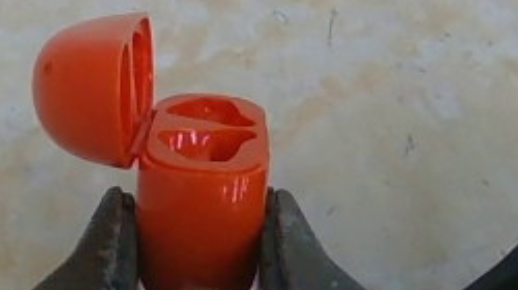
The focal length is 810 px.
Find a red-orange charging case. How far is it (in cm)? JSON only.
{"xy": [197, 148], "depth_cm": 12.6}
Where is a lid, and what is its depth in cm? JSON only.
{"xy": [96, 69], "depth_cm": 12.0}
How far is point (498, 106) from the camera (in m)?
0.330
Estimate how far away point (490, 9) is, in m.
0.360
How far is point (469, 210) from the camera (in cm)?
29.7
